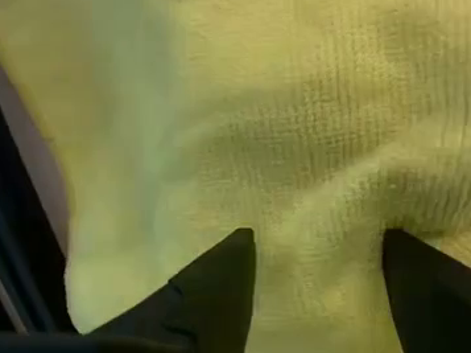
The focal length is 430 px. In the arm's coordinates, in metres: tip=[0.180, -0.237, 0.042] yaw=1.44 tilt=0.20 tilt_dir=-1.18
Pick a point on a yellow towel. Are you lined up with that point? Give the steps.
Yellow towel: pixel (315, 299)
Going straight down, the gripper lands at: (327, 239)
Gap right in the image ≈ -0.002 m
Gap up in the image ≈ -0.019 m
Image right, in the arm's axes = (cos(yaw), sin(yaw)) = (cos(1.44), sin(1.44)) = (0.130, 0.991)
Image up, in the arm's axes = (-sin(yaw), cos(yaw)) = (-0.991, 0.130)
Move = gap right × image right + gap up × image up = -0.002 × (0.130, 0.991) + (-0.019) × (-0.991, 0.130) = (0.019, -0.004) m
Target = tip + move = (0.180, -0.237) + (0.019, -0.004) = (0.199, -0.241) m
Distance to move = √(0.019² + (-0.004)²) = 0.019 m
Lined up (within 0.02 m)? 0.019 < 0.02, so yes
